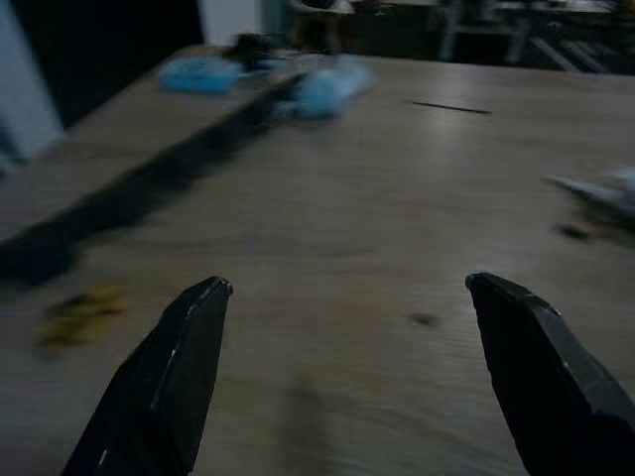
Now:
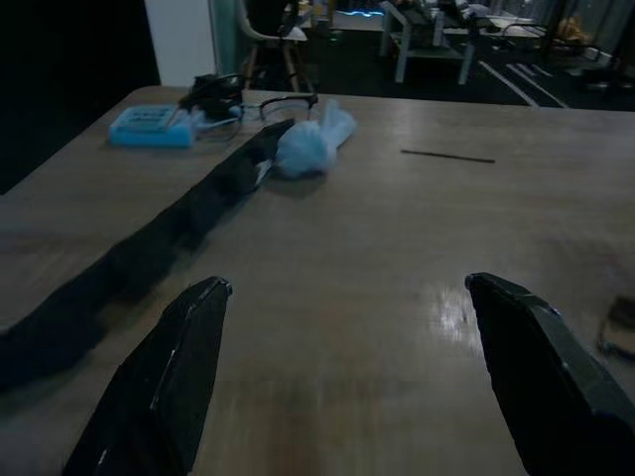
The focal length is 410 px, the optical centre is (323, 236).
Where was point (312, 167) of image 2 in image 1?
[326, 110]
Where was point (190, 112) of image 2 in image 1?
[227, 64]
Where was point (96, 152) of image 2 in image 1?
[148, 94]
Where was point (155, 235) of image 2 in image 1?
[191, 148]
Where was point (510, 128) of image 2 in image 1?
[519, 88]
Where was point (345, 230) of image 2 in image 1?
[346, 159]
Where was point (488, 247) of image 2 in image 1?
[466, 177]
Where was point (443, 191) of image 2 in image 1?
[439, 135]
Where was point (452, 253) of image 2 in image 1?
[434, 179]
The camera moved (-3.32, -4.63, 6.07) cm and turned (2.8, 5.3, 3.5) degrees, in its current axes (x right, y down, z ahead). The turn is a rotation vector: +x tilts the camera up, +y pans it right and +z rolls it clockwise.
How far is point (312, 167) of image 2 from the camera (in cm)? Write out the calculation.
In image 1: (326, 110)
Lens distortion: small
Corrected for the turn = (326, 110) rotated by (-2.8, -5.3, -3.5) degrees = (281, 132)
Parallax in y = 132 − 167 = -35 px
Pixels from centre = 132 − 236 = -104 px
Depth = (focal length × move down − pixels from centre × move ahead) / parallax = (410 × (-4.63) − (-104) × 6.07) / (-35) = (-1898.3 − (-631.28)) / (-35) = -1267.02 / (-35) = 36.2 cm
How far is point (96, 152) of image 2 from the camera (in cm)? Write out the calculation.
In image 1: (148, 94)
Lens distortion: small
Corrected for the turn = (148, 94) rotated by (-2.8, -5.3, -3.5) degrees = (96, 122)
Parallax in y = 122 − 152 = -30 px
Pixels from centre = 122 − 236 = -114 px
Depth = (focal length × move down − pixels from centre × move ahead) / parallax = (410 × (-4.63) − (-114) × 6.07) / (-30) = (-1898.3 − (-691.98)) / (-30) = -1206.32 / (-30) = 40.2 cm
